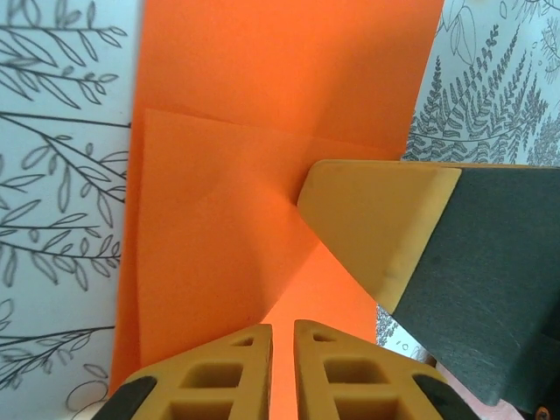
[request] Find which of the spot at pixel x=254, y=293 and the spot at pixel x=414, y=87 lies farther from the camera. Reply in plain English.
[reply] In terms of distance to the camera, between the spot at pixel x=254, y=293 and the spot at pixel x=414, y=87 the larger belongs to the spot at pixel x=414, y=87.
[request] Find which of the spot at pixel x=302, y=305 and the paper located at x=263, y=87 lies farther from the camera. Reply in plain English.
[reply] In terms of distance to the camera, between the spot at pixel x=302, y=305 and the paper located at x=263, y=87 the larger belongs to the spot at pixel x=302, y=305.
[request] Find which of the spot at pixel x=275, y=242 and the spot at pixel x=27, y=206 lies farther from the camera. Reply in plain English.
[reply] In terms of distance to the camera, between the spot at pixel x=275, y=242 and the spot at pixel x=27, y=206 the larger belongs to the spot at pixel x=275, y=242.
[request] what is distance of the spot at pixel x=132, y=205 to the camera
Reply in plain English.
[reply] Looking through the camera, the spot at pixel x=132, y=205 is about 2.9 inches away.
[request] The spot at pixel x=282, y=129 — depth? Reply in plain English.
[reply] The z-distance from the camera to the spot at pixel x=282, y=129 is 3.6 inches.
